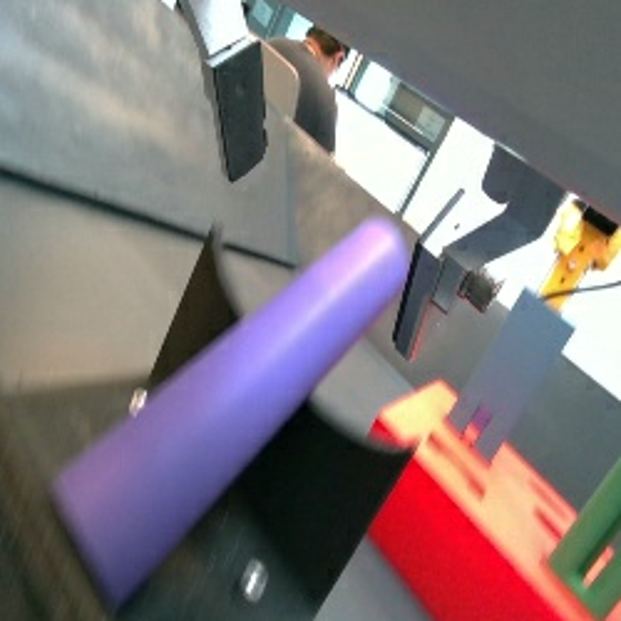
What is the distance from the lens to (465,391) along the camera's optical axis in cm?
30.5

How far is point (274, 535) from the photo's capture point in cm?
16.6

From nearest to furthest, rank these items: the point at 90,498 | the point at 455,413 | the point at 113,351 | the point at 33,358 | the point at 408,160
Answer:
the point at 90,498 < the point at 33,358 < the point at 113,351 < the point at 455,413 < the point at 408,160

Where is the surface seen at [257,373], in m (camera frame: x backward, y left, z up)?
(-0.126, 0.017, -0.015)

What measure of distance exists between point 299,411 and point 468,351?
437 mm

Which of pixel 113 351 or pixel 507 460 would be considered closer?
pixel 113 351

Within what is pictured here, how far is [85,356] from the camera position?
18.9cm

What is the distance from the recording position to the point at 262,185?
1.867 ft

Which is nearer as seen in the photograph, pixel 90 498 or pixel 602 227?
pixel 90 498

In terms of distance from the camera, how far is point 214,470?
0.374 ft

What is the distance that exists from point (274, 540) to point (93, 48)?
348 mm

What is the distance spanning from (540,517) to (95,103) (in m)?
0.441

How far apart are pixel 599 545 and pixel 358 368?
0.273 metres

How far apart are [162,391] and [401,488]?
0.155 metres

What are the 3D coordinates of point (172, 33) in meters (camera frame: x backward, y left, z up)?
(-0.438, 0.158, 0.239)

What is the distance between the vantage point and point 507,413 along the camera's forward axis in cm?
29.1

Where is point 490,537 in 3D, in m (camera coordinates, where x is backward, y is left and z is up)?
(-0.202, -0.094, -0.089)

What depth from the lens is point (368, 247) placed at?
0.564 ft

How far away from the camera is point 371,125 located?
2.540 metres

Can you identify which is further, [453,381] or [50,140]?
[453,381]

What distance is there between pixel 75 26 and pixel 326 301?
323mm

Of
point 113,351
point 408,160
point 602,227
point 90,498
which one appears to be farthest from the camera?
point 408,160

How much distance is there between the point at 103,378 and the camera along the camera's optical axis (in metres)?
0.174
